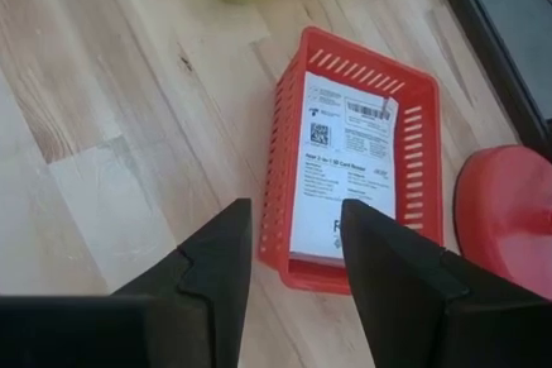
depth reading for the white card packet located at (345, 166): 0.262 m
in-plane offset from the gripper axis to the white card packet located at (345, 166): right by 0.044 m, down by 0.050 m
